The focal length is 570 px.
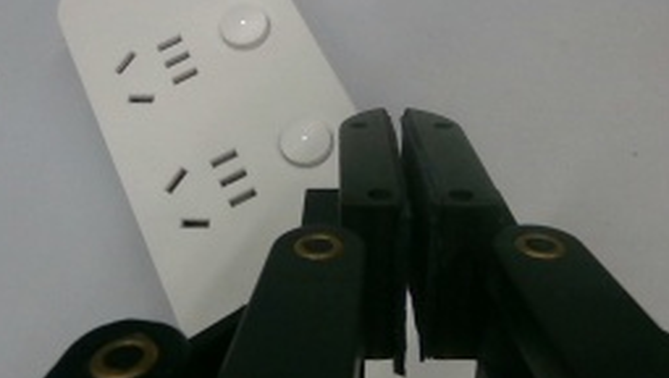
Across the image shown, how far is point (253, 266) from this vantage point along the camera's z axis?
0.148 m

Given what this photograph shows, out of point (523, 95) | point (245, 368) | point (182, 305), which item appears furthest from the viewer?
point (523, 95)

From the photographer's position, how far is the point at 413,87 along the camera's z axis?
0.196m

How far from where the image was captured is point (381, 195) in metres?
0.086

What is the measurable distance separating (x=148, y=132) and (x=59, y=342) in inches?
2.85

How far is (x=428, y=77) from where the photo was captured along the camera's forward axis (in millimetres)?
196

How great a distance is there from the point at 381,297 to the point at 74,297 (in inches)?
5.22

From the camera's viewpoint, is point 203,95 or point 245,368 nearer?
point 245,368

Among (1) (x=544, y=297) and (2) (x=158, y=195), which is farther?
(2) (x=158, y=195)

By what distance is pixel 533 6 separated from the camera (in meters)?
0.202

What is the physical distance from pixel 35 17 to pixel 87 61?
0.219ft

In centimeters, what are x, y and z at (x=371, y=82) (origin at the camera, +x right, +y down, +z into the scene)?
(1.3, -3.7, 19.8)

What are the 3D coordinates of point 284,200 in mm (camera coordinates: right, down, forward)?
(-13, 3, 153)

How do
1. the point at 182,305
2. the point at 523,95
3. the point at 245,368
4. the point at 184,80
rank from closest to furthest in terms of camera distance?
the point at 245,368 < the point at 182,305 < the point at 184,80 < the point at 523,95

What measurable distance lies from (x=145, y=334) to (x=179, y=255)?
0.291ft

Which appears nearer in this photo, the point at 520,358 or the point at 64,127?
the point at 520,358

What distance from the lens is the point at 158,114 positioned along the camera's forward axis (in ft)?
0.542

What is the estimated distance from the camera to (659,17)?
0.196 metres

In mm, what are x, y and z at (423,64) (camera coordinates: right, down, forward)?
(31, -44, 198)

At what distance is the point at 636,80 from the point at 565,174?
4.4cm

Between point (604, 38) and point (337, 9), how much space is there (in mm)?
96

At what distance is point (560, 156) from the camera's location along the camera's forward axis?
183 millimetres

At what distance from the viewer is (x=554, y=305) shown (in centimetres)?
6.4
